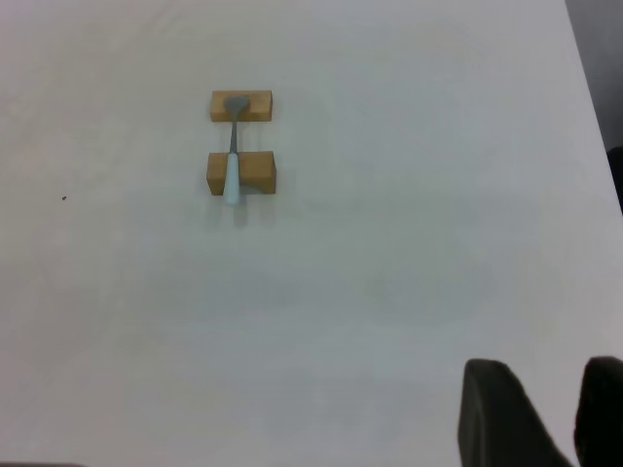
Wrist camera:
point (354, 91) camera depth	62.9 centimetres.
distance from camera to point (554, 222)	54.5 centimetres.
measured depth of point (402, 327)	49.8 centimetres.
point (69, 383) observed depth	48.2 centimetres.
real distance point (16, 430) to point (554, 222)	48.8 centimetres.
point (333, 315) observed depth	50.5 centimetres.
distance camera to point (122, 378)	48.2 centimetres.
direct distance point (122, 378)–point (402, 327)	23.4 centimetres.
